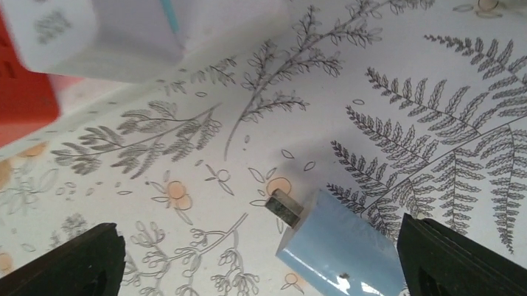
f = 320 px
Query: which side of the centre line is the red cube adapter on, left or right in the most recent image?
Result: left
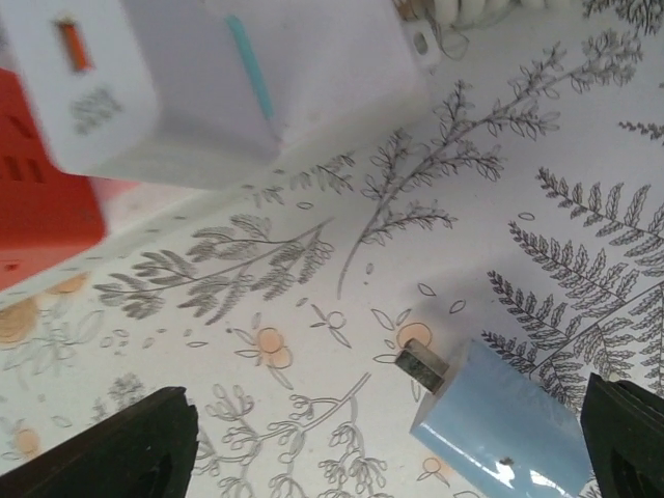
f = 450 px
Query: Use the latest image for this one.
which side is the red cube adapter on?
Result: left
